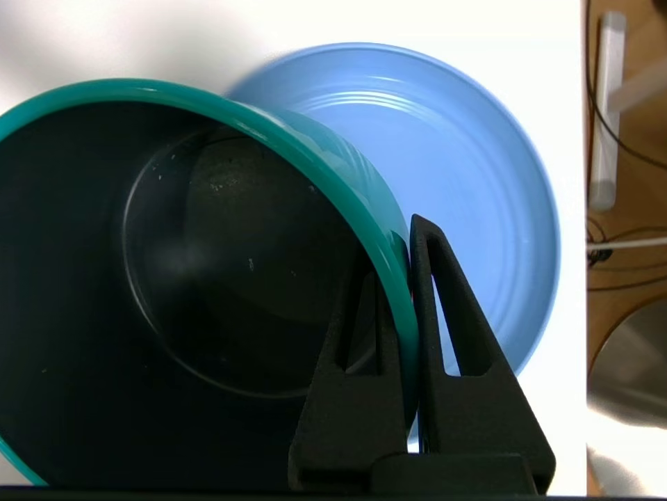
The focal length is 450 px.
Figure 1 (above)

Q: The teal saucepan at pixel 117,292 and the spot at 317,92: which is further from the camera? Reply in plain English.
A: That would be the spot at 317,92.
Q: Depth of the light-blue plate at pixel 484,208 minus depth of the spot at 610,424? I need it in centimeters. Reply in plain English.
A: That's about -73.9 cm.
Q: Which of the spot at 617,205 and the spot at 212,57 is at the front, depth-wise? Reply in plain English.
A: That's the spot at 212,57.
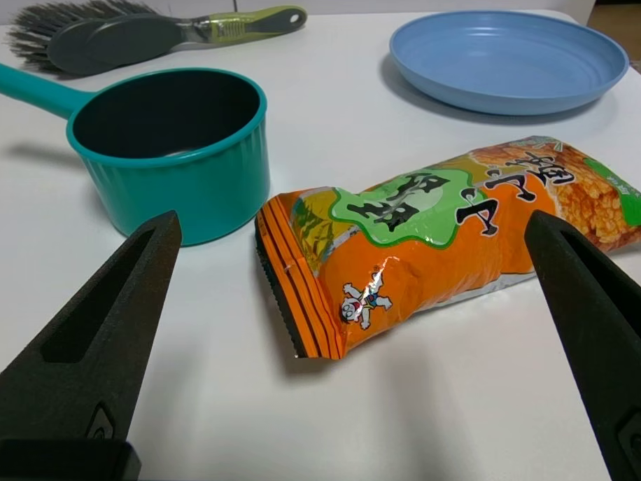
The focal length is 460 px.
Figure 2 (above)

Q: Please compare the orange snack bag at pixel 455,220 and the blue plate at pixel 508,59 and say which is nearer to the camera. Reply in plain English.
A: The orange snack bag is closer to the camera.
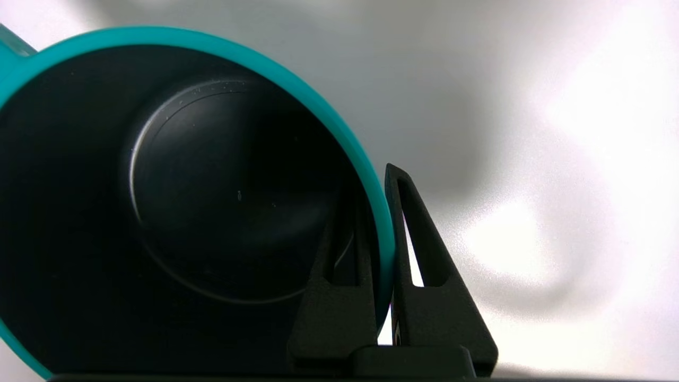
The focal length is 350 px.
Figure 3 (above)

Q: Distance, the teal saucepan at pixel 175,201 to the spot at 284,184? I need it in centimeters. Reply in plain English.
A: Somewhere around 3.3 cm.
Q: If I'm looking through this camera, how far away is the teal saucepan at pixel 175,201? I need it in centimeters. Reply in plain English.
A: Roughly 10.2 cm.
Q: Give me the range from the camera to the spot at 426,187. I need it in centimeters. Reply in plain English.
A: Close to 15.2 cm.
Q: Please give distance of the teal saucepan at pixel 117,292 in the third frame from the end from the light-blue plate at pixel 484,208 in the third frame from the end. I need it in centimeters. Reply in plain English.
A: 19.8 cm
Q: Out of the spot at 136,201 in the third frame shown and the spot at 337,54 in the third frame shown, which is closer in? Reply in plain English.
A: The nearer one is the spot at 136,201 in the third frame shown.
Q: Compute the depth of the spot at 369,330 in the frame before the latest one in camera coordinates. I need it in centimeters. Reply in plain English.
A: Depth: 18.2 cm.
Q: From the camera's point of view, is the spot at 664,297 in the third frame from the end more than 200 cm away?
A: Nope
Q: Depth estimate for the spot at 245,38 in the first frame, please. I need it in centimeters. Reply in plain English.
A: It's roughly 25.9 cm from the lens.
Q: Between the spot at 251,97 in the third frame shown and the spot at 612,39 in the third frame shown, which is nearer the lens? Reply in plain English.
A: The spot at 251,97 in the third frame shown is nearer the lens.
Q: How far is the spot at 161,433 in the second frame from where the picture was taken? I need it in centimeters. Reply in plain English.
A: 18.6 cm, roughly.
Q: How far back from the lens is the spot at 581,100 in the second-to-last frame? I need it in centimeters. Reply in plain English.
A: The camera is 34.6 cm from the spot at 581,100 in the second-to-last frame.
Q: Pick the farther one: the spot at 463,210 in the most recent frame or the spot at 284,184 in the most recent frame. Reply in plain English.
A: The spot at 463,210 in the most recent frame is deeper.
